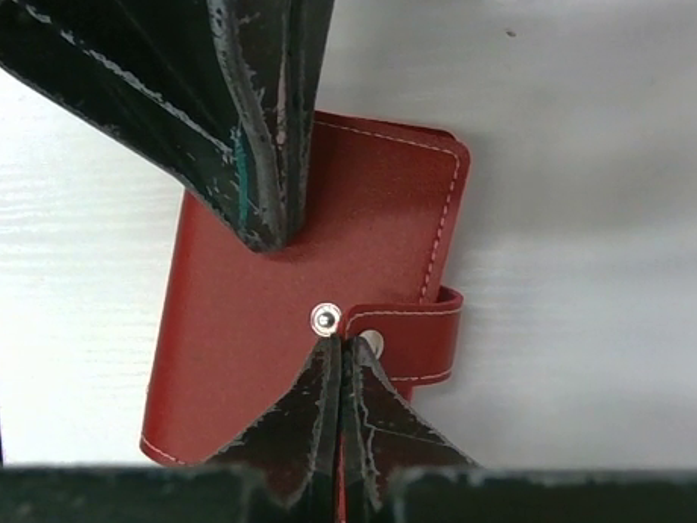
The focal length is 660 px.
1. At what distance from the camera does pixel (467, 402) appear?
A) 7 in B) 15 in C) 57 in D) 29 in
A
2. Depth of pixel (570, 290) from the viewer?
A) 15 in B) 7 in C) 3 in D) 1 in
B
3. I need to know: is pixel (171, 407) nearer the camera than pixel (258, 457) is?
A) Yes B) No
B
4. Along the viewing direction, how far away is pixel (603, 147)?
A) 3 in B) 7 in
B
